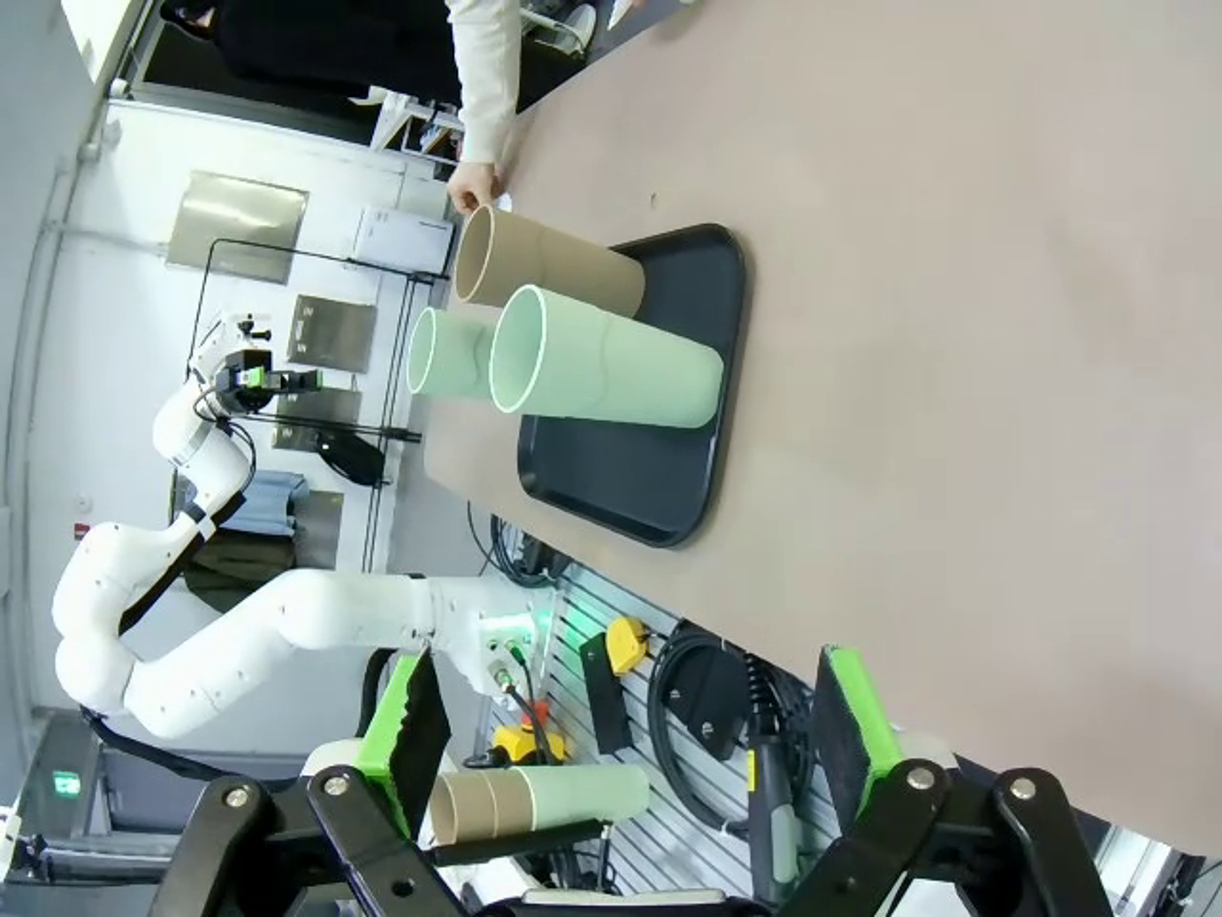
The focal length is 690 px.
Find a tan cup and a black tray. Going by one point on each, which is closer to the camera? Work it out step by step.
Tan cup: at (506, 249), depth ≈ 53.2 cm
Black tray: at (638, 478), depth ≈ 59.7 cm
Depths: 53.2 < 59.7
Answer: tan cup
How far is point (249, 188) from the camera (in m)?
3.472
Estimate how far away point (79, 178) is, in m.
2.889
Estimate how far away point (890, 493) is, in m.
0.382
